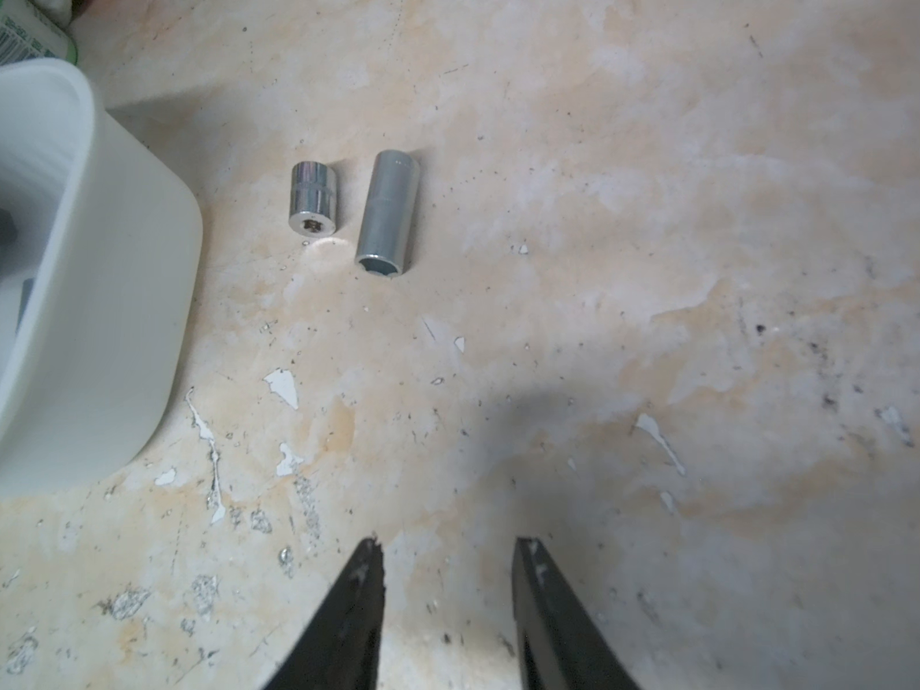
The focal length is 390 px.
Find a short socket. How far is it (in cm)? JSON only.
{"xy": [313, 200], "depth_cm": 16.6}
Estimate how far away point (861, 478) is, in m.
0.114
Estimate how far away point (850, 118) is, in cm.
14.0
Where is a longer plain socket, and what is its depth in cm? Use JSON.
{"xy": [394, 181], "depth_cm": 15.7}
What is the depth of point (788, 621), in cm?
11.0
